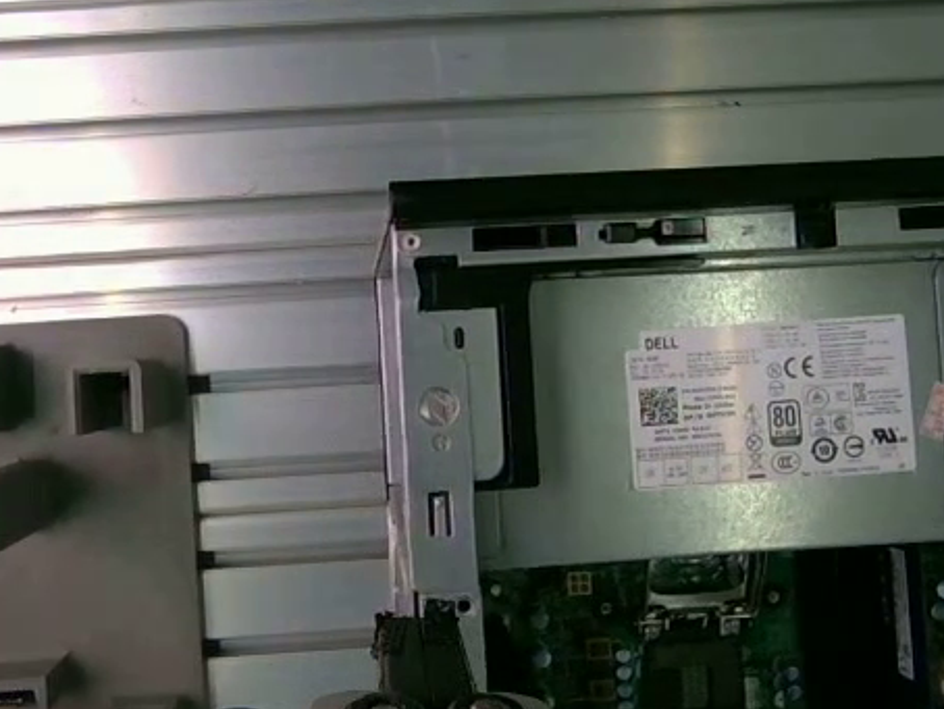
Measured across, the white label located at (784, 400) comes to 4cm.
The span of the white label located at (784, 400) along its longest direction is 8cm.
